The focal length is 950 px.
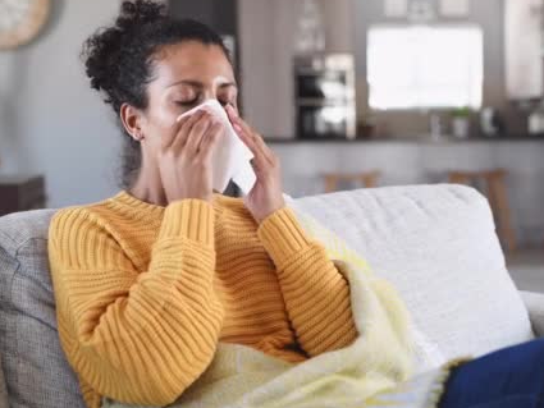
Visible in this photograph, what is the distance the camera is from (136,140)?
5.26ft

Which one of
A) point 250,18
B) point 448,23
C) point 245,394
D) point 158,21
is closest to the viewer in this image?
point 245,394

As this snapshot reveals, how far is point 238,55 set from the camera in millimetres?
8768

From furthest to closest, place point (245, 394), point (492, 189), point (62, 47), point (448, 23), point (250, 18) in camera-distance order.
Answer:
point (448, 23) → point (250, 18) → point (492, 189) → point (62, 47) → point (245, 394)

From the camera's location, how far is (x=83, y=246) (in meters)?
1.37

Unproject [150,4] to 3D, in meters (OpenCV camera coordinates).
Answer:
(-0.22, -0.35, 1.68)

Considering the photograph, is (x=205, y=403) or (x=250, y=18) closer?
(x=205, y=403)

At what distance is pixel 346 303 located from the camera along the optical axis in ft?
4.88

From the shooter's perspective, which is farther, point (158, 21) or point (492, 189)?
point (492, 189)

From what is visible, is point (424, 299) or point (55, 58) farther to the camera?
point (55, 58)

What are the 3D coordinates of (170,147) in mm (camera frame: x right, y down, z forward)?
(-149, -83, 1398)

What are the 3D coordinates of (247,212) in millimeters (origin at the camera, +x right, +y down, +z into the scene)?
(-42, 15, 1621)

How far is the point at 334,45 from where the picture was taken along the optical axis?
30.0 ft

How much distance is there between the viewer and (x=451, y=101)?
421 inches

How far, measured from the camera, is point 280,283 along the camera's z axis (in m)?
1.50

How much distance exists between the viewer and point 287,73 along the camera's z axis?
9.00 m

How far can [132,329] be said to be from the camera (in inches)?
48.7

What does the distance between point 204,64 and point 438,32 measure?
9416 millimetres

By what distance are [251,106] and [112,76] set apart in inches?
289

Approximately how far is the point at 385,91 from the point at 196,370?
949 centimetres

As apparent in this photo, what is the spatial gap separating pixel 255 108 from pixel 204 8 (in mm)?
1035

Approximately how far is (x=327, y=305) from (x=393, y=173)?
591cm

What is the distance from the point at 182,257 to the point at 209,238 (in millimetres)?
68
